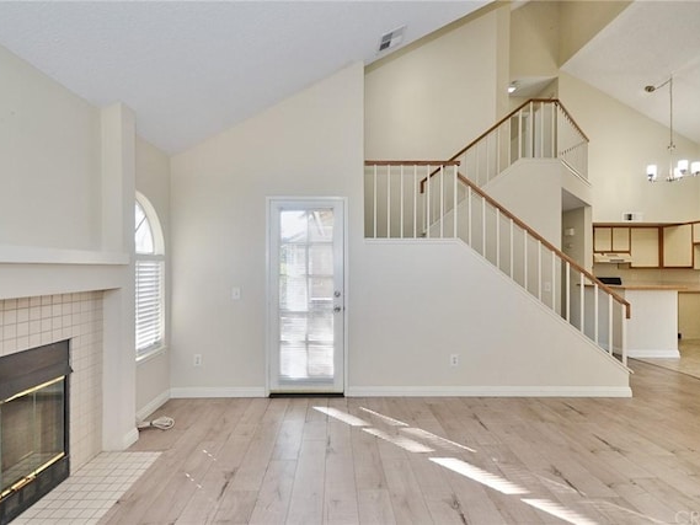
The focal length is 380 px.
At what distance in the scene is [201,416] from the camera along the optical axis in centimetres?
346

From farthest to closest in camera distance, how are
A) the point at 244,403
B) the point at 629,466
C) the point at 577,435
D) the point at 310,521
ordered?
1. the point at 244,403
2. the point at 577,435
3. the point at 629,466
4. the point at 310,521

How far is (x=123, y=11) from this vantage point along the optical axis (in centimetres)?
210

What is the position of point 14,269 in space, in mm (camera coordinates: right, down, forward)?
(-1675, 37, 1877)

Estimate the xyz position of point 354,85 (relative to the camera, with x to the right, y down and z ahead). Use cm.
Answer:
(5, -185, 400)

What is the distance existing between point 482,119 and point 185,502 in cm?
607

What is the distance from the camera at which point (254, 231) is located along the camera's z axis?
13.0 ft

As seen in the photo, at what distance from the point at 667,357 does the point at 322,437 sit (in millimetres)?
5441

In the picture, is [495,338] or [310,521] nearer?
[310,521]

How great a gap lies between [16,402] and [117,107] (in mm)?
2049

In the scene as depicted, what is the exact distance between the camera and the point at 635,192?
7.34 metres

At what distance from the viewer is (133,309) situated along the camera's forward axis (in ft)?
9.88

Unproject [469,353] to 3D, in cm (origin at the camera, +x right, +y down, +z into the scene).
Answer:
(125, 95, 403)

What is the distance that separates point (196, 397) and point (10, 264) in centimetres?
249

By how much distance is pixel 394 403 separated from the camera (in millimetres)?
3792

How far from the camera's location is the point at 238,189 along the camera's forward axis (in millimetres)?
3962

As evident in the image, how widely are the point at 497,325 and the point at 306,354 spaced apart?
2016 mm

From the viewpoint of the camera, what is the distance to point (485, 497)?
2273mm

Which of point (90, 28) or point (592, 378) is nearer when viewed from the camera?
point (90, 28)

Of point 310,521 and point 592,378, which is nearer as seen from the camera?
point 310,521

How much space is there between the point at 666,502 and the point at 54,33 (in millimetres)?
4304

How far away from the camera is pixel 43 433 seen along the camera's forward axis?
2.30 m

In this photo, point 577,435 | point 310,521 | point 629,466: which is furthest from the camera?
point 577,435
